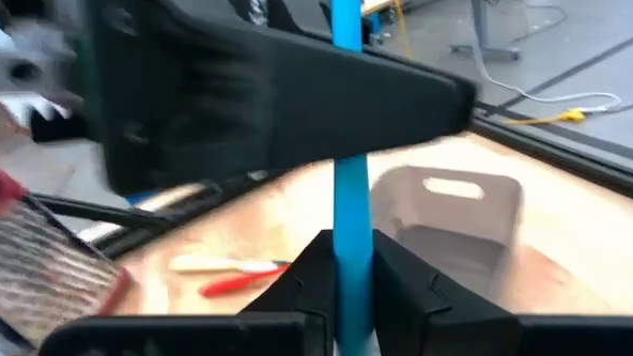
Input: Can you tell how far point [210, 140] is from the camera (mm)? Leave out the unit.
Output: 79
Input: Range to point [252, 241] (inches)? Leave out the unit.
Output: 18.1
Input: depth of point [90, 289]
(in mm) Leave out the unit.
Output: 434
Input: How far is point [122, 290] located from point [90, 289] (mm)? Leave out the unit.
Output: 38
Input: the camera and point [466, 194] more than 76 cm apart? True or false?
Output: false
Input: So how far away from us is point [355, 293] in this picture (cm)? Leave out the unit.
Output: 8.3
